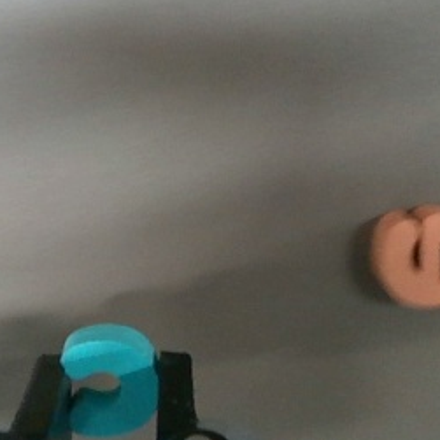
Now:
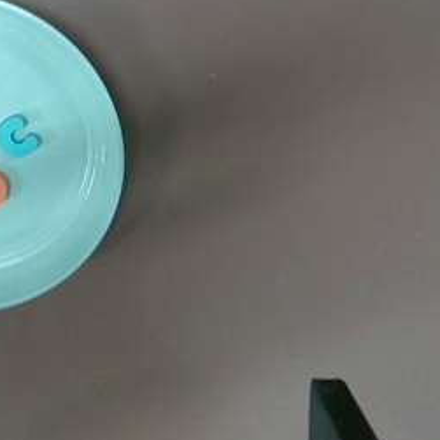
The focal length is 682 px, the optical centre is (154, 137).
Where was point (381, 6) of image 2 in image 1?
[209, 383]
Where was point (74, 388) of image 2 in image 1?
out of view
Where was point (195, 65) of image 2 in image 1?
out of view
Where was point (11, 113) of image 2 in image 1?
out of view
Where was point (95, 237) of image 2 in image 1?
out of view
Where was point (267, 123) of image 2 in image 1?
out of view
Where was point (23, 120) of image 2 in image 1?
out of view
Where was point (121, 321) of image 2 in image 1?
out of view
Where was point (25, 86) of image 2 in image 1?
out of view
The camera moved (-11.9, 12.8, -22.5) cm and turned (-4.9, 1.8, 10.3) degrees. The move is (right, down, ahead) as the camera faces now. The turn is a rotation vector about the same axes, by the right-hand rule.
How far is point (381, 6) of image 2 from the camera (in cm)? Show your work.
Match in image 1: (209, 383)
Lens distortion: small
Corrected for the turn = (209, 383) rotated by (4.9, -1.8, -10.3) degrees = (223, 307)
Shift in y = 307 − 6 = 301 px
Pixels from centre = 307 − 137 = 170 px
Depth = (focal length × move down − pixels from centre × move ahead) / shift = (682 × 12.8 − 170 × (-22.5)) / 301 = (8729.6 − (-3825)) / 301 = 12554.6 / 301 = 41.7 cm
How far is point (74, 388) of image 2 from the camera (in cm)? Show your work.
Match in image 1: out of view, so can't triangulate
Estimated depth ≈ 47.4 cm
